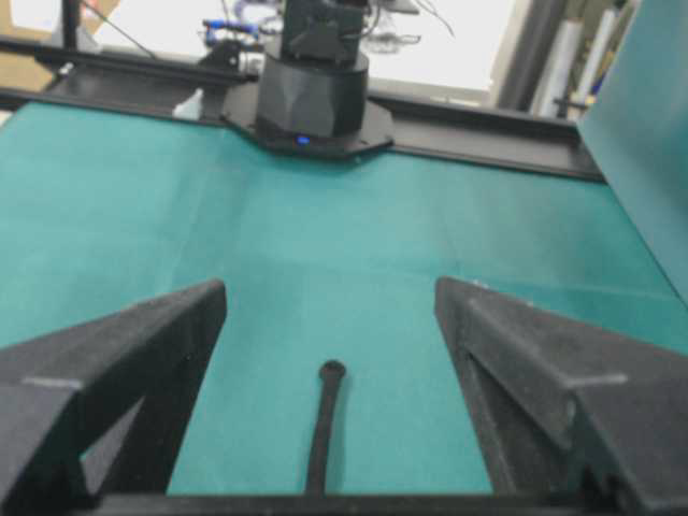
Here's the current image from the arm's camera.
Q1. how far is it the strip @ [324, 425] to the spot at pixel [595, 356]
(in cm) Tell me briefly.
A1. ~36.2cm

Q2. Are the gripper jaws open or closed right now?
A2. The gripper jaws are open, with a wide gap between them.

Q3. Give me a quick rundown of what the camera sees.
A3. Two dark gripper fingers frame a teal-green work surface, with a thin black rod-like piece with a rounded end visible between them. At the far edge there's a dark robot base with a small blue light, mounted by a black rail. Behind it are some cables and a bright white area.

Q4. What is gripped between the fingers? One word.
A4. Nothing

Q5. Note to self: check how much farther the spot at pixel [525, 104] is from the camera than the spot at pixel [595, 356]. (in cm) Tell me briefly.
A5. My estimate is 314.5cm.

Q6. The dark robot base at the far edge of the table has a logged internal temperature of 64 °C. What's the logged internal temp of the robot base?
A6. 64 °C

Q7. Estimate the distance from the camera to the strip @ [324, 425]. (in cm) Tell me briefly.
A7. Close to 44.1cm.

